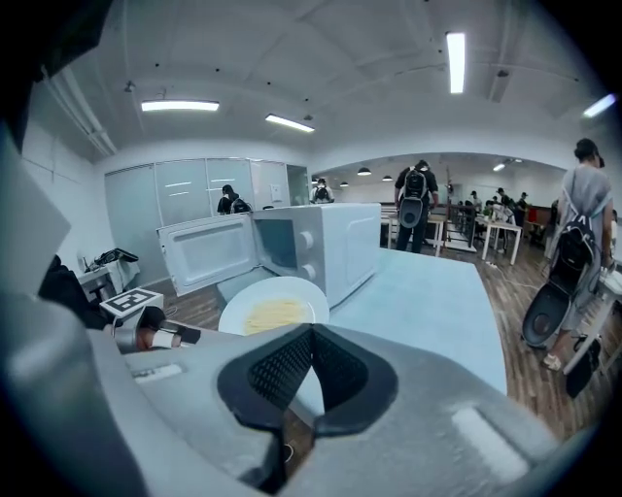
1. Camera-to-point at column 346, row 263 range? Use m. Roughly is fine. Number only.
0.3
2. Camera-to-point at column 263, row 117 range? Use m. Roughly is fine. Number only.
3.2
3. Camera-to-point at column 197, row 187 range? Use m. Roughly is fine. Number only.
2.6
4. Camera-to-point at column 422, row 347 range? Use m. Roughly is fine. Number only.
0.2
